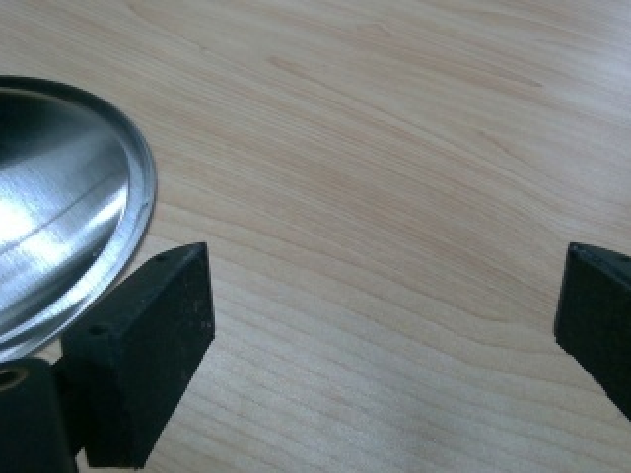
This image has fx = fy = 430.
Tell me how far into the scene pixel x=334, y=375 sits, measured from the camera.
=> 13.8 cm
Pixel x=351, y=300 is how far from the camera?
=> 15.3 cm
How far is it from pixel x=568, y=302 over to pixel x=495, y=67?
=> 18.6 cm
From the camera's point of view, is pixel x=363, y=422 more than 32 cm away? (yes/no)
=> no
